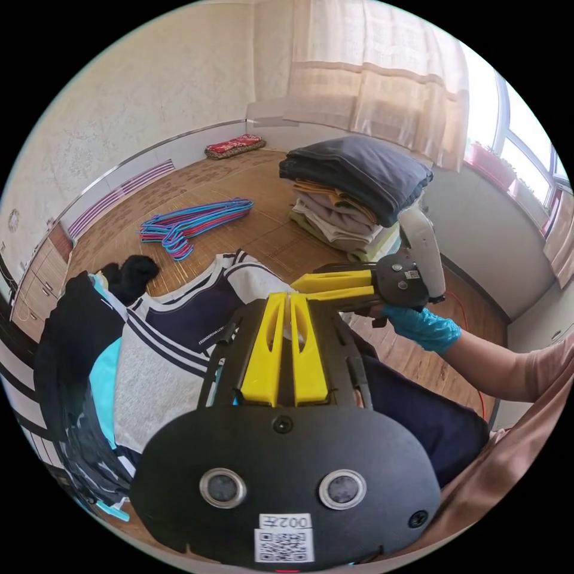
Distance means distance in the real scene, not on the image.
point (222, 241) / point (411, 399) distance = 67 centimeters.
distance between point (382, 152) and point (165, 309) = 74 centimeters.
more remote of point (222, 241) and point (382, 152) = Point (222, 241).
